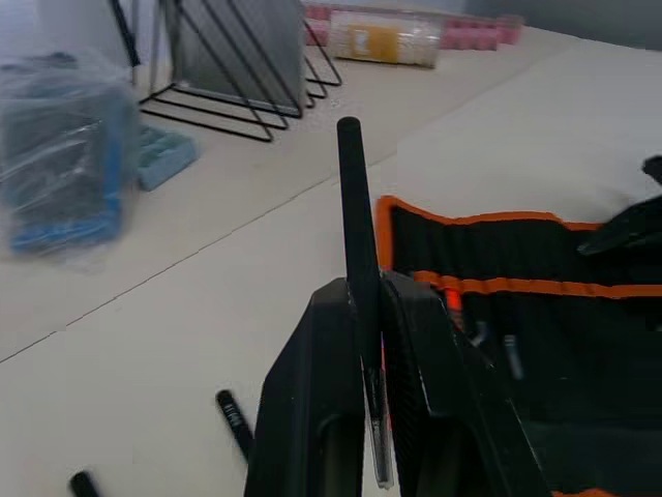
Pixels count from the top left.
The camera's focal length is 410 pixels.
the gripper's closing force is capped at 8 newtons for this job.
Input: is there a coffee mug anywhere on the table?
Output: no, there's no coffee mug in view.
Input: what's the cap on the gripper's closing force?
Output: the closing force is capped at 8 newtons.
Input: Can you tell if the spot near (x=357, y=250) is more than 20 cm away from the camera?
Output: no
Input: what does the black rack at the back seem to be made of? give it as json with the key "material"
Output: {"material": "metal wire"}
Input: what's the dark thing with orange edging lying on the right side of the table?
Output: a fabric tool roll
Input: Give me the direct distance from the spot near (x=357, y=250) to the spot at (x=172, y=283). Answer in centimetres. Number only.
Output: 20.6
